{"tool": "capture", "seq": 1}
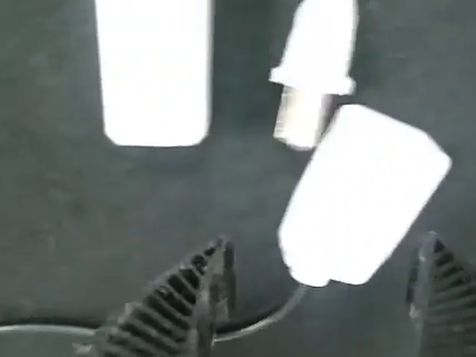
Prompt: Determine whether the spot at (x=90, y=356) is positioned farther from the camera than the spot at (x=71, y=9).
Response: No

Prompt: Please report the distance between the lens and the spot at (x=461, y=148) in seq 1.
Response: Around 154 mm

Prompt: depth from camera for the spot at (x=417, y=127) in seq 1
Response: Around 152 mm

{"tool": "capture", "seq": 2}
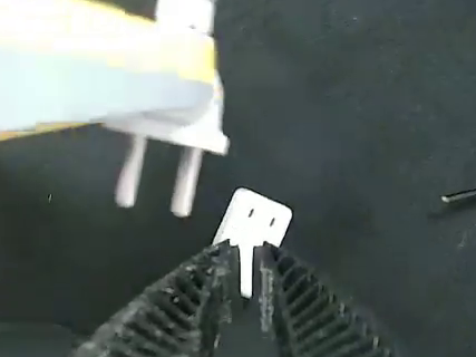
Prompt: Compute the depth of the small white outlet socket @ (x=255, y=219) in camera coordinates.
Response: Around 250 mm

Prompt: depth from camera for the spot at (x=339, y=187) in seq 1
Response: Around 149 mm

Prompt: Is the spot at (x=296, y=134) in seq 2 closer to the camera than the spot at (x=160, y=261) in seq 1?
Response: No

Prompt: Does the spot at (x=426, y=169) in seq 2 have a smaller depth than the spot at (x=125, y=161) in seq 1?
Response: No

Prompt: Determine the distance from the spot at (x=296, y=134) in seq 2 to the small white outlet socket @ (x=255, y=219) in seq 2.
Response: Around 56 mm

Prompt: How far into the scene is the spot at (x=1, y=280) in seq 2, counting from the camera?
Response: Around 264 mm

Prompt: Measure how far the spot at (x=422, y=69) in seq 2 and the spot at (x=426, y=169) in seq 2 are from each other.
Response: Around 57 mm

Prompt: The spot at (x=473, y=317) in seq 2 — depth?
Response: Around 281 mm

